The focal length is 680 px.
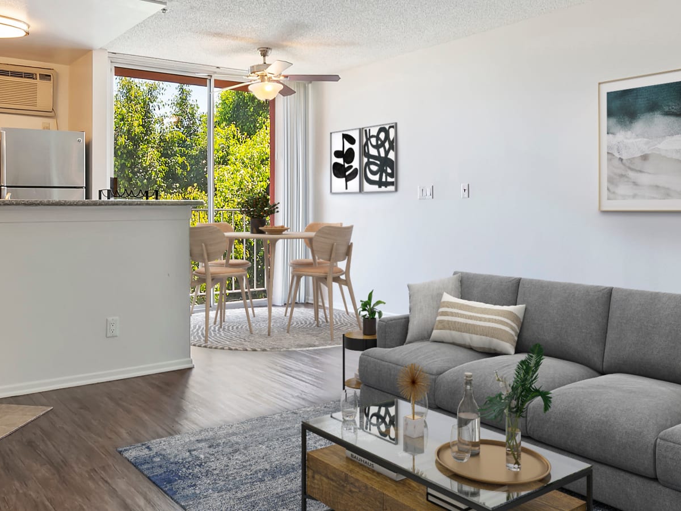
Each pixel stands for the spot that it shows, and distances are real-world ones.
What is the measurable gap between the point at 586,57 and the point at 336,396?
119 inches

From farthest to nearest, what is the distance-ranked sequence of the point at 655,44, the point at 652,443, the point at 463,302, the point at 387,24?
the point at 387,24 → the point at 655,44 → the point at 463,302 → the point at 652,443

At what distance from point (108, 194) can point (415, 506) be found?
13.3ft

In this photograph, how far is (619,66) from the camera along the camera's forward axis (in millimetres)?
4734

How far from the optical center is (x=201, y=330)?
6020 millimetres

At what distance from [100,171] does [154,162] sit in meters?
0.87

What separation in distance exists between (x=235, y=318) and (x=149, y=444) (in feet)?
12.0

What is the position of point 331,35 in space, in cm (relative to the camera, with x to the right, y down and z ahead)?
(-9, -187, 575)

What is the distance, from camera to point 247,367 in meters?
4.62

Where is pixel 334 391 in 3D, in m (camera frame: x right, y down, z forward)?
(-0.04, 0.81, 4.02)

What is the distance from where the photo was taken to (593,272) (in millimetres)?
4988

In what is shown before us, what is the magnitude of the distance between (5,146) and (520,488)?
5001 mm

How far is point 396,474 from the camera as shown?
2.12 m

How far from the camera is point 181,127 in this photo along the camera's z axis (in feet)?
23.3

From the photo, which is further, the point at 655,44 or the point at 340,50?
the point at 340,50

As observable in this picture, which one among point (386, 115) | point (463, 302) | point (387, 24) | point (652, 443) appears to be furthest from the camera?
point (386, 115)

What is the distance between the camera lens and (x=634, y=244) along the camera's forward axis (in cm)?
472

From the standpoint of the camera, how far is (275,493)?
252 centimetres

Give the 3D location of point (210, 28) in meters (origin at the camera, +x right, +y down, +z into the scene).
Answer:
(-1.07, -1.87, 5.53)

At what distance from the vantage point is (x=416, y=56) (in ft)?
20.8

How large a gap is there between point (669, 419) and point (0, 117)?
5.84m

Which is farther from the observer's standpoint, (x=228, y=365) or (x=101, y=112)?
(x=101, y=112)

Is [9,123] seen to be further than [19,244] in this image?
Yes
